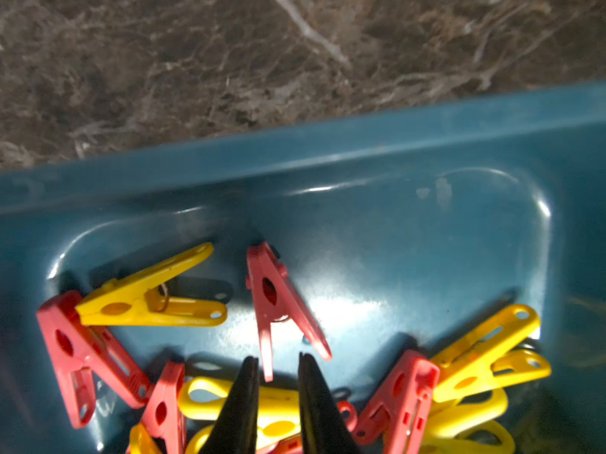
Give me the range from the camera to the spot at (x=247, y=369). In cm, please. roughly 8.5 centimetres
Judging from the image, how far is the spot at (x=86, y=50) from the spot at (x=247, y=369) (cm)? roughly 11.9 centimetres
The spot at (x=75, y=439) is how far from the camera (cm)? roughly 10.5 centimetres
Give me the depth of the spot at (x=57, y=300). In cm, please. roughly 9.0 centimetres
depth check: the spot at (x=110, y=141) vs the spot at (x=330, y=428), which is farther the spot at (x=110, y=141)
